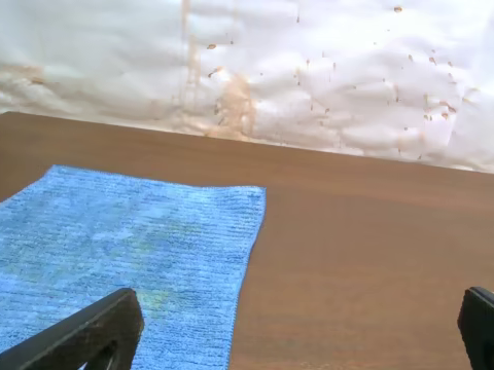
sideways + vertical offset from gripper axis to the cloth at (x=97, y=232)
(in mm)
Left 227 mm, down 132 mm
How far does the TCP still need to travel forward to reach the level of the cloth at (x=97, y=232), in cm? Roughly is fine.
~22 cm
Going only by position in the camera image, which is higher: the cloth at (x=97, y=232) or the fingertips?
The cloth at (x=97, y=232)
